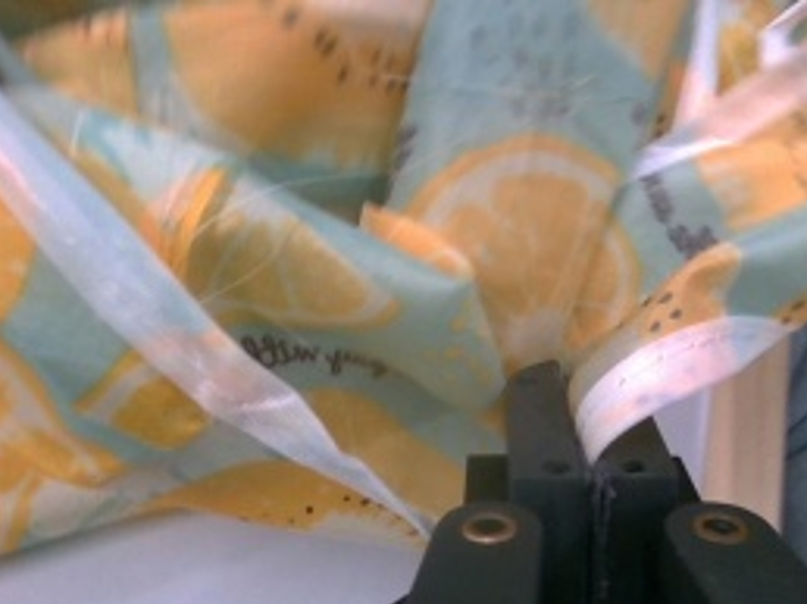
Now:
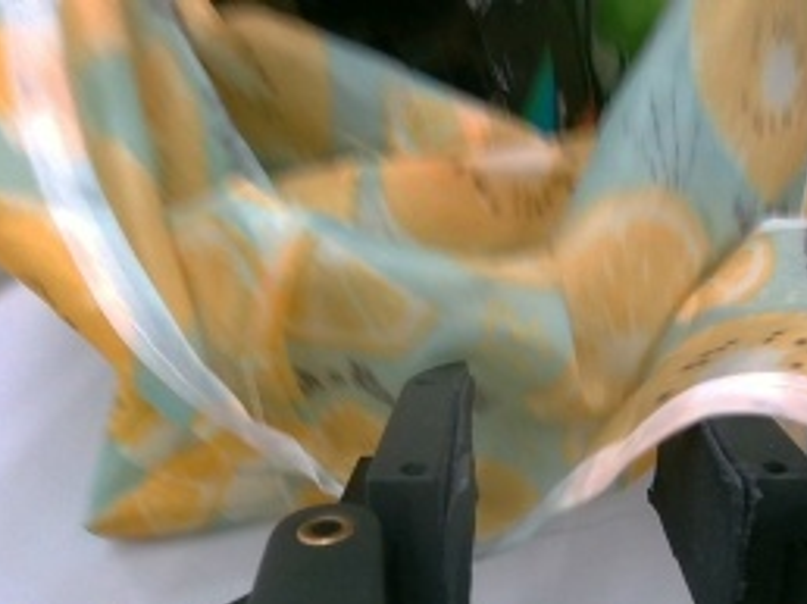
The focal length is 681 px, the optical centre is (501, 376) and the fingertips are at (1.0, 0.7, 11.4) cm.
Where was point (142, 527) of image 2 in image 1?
out of view
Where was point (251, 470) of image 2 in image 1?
[64, 471]
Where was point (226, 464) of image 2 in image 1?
[33, 467]
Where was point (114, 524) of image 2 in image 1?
out of view
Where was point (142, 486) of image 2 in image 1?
out of view
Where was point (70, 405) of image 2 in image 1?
out of view
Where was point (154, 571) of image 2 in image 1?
out of view
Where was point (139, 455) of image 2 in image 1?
out of view
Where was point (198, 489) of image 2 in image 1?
out of view
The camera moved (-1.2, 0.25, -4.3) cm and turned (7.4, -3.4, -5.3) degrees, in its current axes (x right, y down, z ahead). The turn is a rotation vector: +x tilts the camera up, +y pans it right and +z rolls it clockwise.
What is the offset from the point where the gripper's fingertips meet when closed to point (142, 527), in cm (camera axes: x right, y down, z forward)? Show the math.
Same point in image 1: out of view, so can't triangulate
Depth ~ 16.1 cm
Right of the camera = (x - centre x) * depth / focal length = (142 - 501) * 16.1 / 681 = -8.5 cm
Down from the camera = (y - centre y) * depth / focal length = (527 - 376) * 16.1 / 681 = 3.6 cm
From the fingertips = (right, down, depth) - fingertips = (-8.5, 3.6, 16.1) - (1.0, 0.7, 11.4) = (-9.5, 2.9, 4.7) cm
Between the fingers? no
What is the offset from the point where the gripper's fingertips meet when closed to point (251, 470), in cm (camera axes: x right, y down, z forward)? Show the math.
Same point in image 1: (64, 471)
Lens distortion: small
Without the rotation = (64, 471) rotated by (-7.4, 3.4, 5.3) degrees = (99, 519)
Parallax in x = 99 - 251 = -152 px
Pixels from centre = 99 - 501 = -402 px
Depth = (focal length * move right - pixels from centre * move ahead) / parallax = (681 * (-1.2) - (-402) * (-4.3)) / (-152) = (-817.2 - 1728.6) / (-152) = -2545.8 / (-152) = 16.7 cm
Right of the camera = (x - centre x) * depth / focal length = (251 - 501) * 16.7 / 681 = -6.1 cm
Down from the camera = (y - centre y) * depth / focal length = (470 - 376) * 16.7 / 681 = 2.3 cm
From the fingertips = (right, down, depth) - fingertips = (-6.1, 2.3, 16.7) - (1.0, 0.7, 11.4) = (-7.1, 1.6, 5.3) cm
Between the fingers? no
